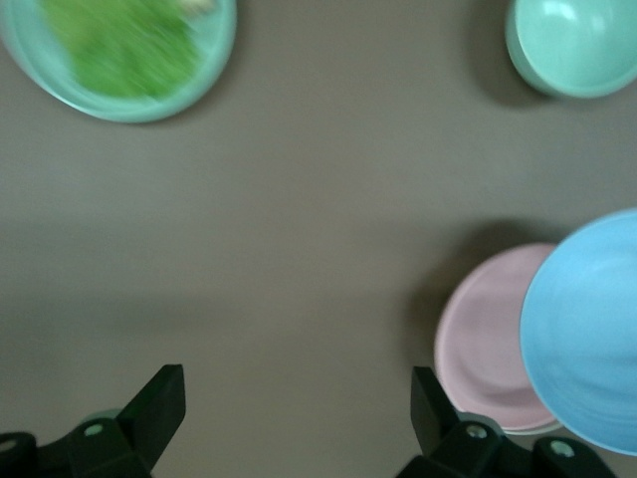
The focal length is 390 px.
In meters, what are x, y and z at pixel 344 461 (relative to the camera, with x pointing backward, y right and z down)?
(-0.419, 0.025, 0.239)

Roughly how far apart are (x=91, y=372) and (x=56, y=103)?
0.880ft

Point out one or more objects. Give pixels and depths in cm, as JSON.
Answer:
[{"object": "pale pink plate", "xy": [488, 340], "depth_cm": 39.7}, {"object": "mint-green bowl", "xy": [577, 45], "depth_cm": 36.9}, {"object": "light blue plate", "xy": [586, 340], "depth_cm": 37.6}]

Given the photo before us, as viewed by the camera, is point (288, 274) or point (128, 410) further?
point (288, 274)

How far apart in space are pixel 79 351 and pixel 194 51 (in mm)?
315

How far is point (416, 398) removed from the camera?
0.141 meters

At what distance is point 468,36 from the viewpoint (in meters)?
0.377

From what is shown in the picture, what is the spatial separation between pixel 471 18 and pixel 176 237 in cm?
36.2

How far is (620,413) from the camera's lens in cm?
35.1

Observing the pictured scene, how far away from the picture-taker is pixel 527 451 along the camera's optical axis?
0.105 metres

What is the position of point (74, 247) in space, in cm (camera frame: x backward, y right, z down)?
(-37.8, -24.5, 0.4)

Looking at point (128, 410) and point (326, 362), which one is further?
point (326, 362)

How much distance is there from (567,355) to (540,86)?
26.0cm

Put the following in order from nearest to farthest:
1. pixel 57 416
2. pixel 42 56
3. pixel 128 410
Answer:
pixel 128 410
pixel 42 56
pixel 57 416

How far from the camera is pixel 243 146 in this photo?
0.378m

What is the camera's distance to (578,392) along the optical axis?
0.359 m

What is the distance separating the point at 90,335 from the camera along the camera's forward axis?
0.388 meters

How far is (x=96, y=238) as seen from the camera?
37.9 cm
